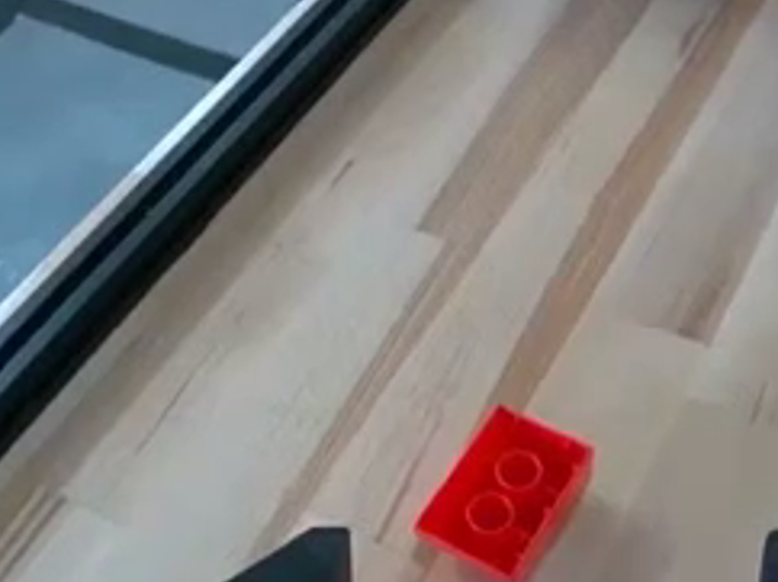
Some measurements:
1. gripper aperture needed for the red block at (506, 500)? Tell me briefly.
A gripper closing on the red block at (506, 500) needs an opening of about 3.4 cm.
